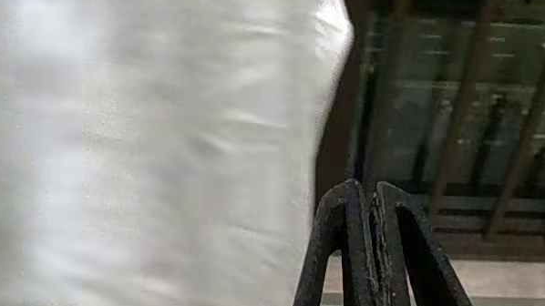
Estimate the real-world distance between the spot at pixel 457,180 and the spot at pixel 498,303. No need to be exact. I get 256 mm.
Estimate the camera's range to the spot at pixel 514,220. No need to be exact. Around 1111 mm.
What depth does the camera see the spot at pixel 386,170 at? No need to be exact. It's roughly 1051 mm from the lens.
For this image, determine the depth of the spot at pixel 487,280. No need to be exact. 1092 mm from the camera.
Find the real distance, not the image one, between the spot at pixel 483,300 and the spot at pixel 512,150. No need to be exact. Around 294 mm.
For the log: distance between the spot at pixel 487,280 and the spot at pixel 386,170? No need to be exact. Just about 301 mm.
